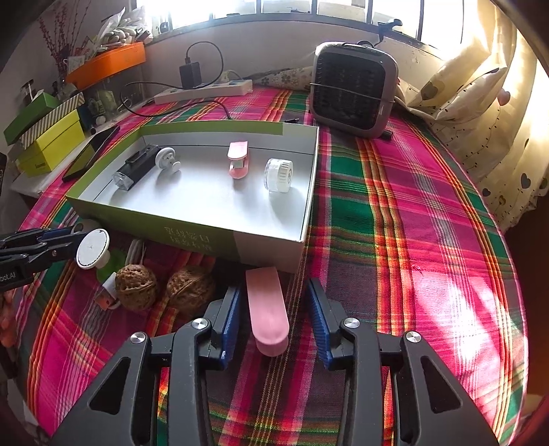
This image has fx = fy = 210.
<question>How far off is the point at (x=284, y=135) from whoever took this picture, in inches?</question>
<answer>Approximately 8.2 inches</answer>
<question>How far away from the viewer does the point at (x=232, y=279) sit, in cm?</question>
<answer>Approximately 13.2 centimeters</answer>
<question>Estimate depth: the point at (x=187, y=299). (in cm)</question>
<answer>Approximately 10.3 centimeters</answer>
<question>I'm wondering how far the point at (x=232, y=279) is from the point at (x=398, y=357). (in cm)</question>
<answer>Approximately 10.5 centimeters</answer>
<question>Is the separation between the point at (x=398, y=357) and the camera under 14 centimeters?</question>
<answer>Yes</answer>
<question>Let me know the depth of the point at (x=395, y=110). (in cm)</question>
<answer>Approximately 38.1 centimeters</answer>
